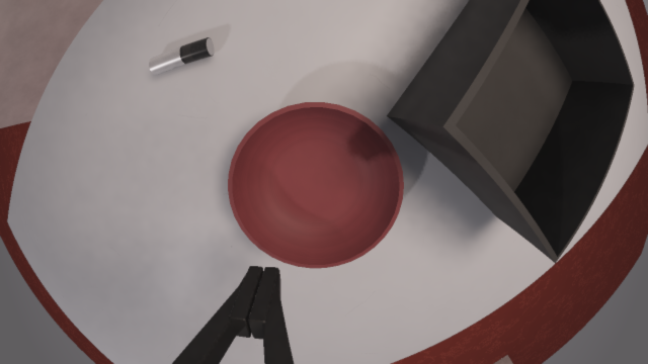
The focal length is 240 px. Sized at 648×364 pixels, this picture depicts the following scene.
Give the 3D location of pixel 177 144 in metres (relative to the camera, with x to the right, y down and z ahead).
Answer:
(-0.113, -0.029, 0.163)

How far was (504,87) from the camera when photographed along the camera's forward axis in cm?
15.0

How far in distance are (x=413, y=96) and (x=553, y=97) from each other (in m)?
0.172

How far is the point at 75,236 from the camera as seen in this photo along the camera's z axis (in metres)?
0.190

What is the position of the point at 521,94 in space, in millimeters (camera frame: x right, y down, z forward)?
(170, -75, 152)

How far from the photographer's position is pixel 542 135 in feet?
0.533

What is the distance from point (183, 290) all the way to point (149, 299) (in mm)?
69

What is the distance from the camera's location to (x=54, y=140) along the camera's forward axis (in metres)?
0.153

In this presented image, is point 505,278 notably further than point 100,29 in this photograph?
Yes

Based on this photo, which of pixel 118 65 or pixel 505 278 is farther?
pixel 505 278

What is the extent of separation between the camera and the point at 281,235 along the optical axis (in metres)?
0.172

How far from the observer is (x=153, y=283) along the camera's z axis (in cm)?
20.7

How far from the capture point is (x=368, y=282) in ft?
0.673

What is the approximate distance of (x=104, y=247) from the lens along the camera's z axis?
194mm

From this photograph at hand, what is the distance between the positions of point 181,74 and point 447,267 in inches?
11.10

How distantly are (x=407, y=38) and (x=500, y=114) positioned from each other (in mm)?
98
